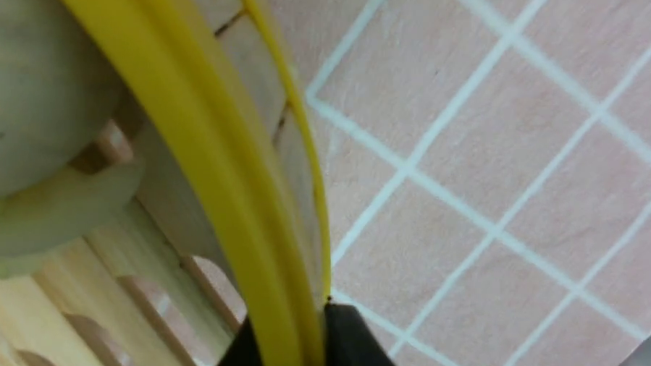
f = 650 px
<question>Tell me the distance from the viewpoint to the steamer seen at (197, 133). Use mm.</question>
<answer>Maybe 73 millimetres.</answer>
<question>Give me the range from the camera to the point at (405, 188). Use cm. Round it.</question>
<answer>It's about 21 centimetres away.</answer>
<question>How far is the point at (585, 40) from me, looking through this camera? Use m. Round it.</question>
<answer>About 0.20 metres from the camera.</answer>
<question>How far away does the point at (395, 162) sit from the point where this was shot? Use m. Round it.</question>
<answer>0.20 metres, roughly.</answer>
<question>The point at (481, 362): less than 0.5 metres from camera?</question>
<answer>yes</answer>
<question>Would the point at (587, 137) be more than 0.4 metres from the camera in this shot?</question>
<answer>no</answer>
